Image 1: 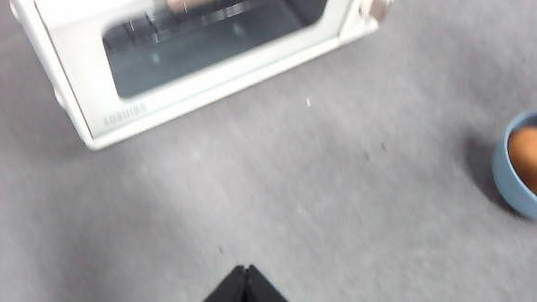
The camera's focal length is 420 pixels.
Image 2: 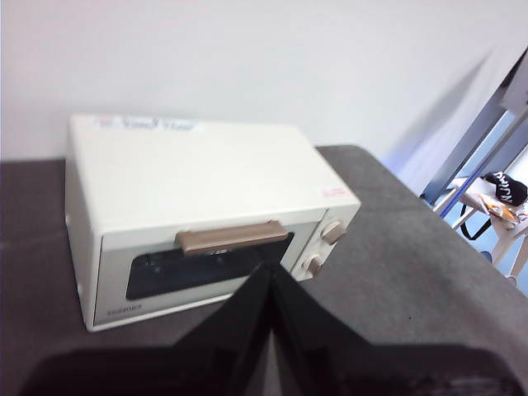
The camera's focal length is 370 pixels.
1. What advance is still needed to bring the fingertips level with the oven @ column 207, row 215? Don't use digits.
Twenty-eight centimetres
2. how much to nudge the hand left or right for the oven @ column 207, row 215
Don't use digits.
Seven centimetres left
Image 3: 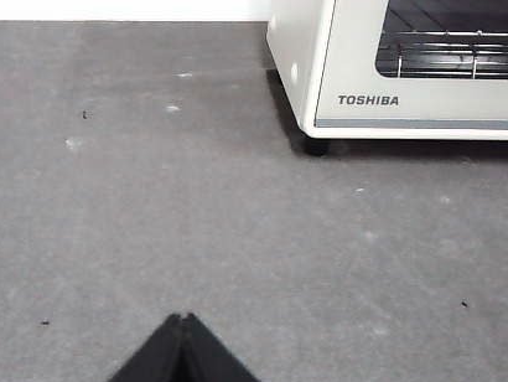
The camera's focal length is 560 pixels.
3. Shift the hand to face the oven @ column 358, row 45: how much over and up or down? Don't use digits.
Eleven centimetres right and five centimetres up
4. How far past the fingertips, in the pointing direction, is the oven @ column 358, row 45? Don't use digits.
Twenty-seven centimetres
